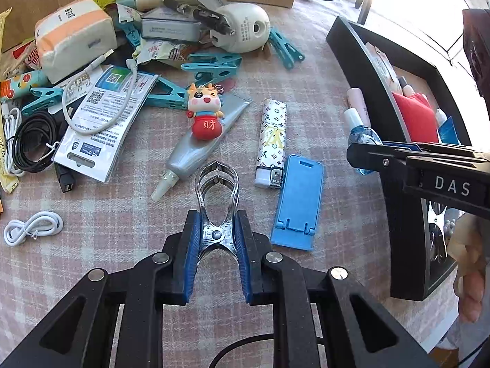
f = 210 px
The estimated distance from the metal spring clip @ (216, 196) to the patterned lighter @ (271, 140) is 6 cm.
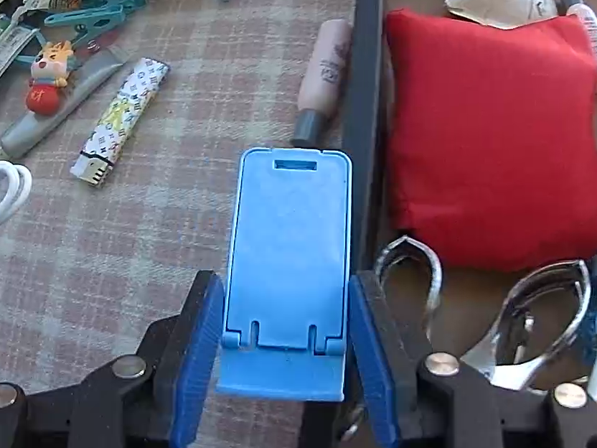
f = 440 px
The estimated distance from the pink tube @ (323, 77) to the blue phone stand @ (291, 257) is 11 cm.
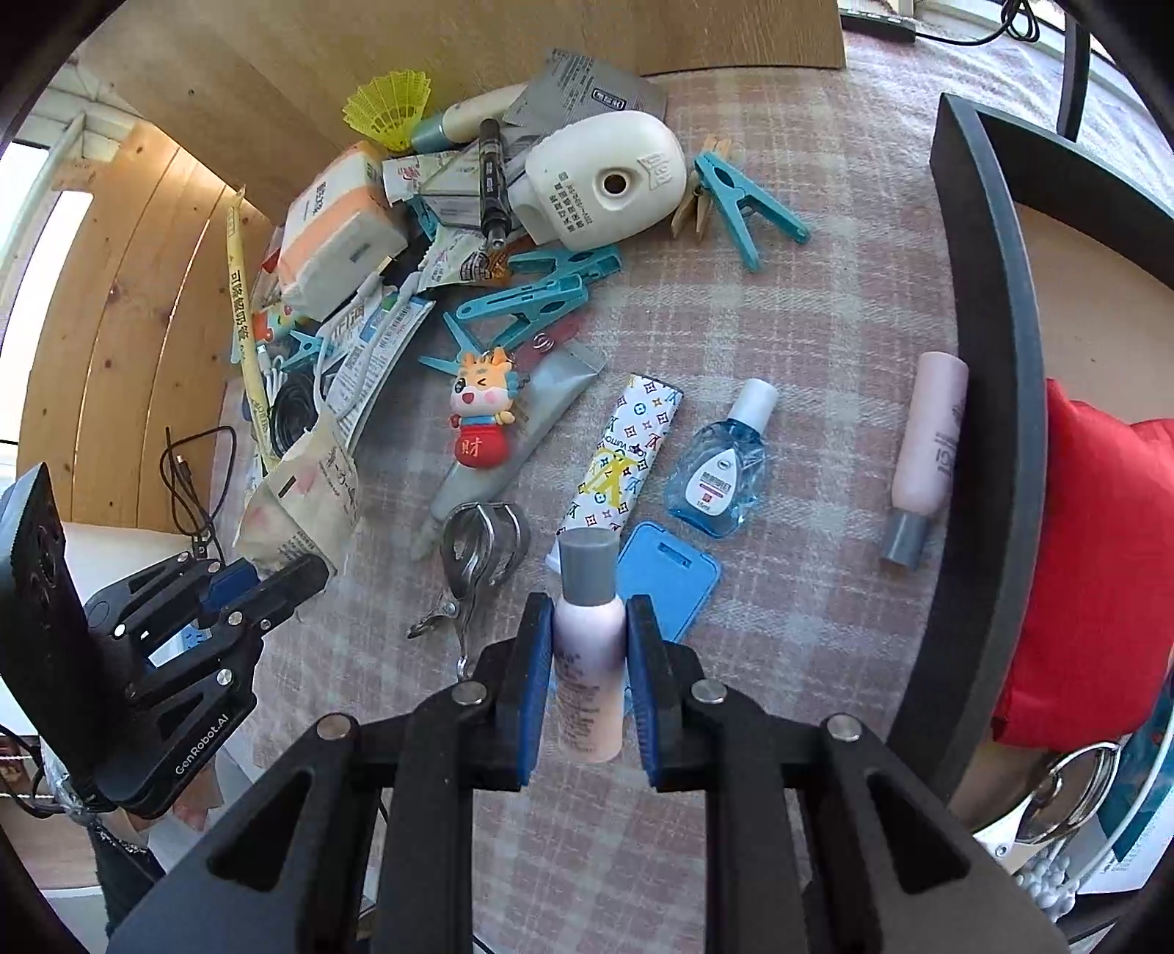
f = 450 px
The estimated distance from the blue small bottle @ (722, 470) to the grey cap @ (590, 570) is 6 cm.
